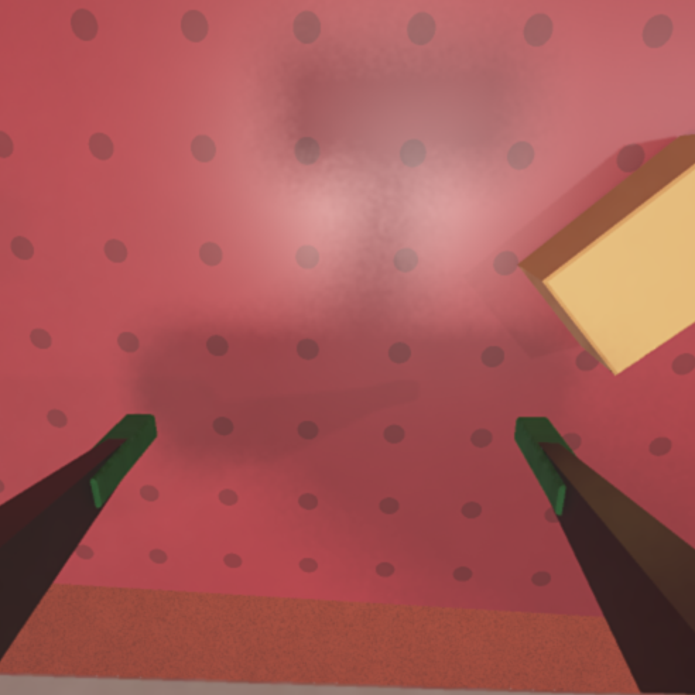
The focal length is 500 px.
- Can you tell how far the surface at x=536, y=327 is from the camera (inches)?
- 7.5 inches, roughly.
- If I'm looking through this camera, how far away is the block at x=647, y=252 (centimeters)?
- Somewhere near 15.0 centimeters.
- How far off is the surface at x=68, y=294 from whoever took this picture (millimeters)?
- It's 194 millimeters away.
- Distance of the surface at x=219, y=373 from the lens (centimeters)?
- 20.2 centimeters from the camera.
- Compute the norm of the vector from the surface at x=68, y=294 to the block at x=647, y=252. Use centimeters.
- Around 20.1 centimeters, point to point.
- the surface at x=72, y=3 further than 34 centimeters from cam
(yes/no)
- no
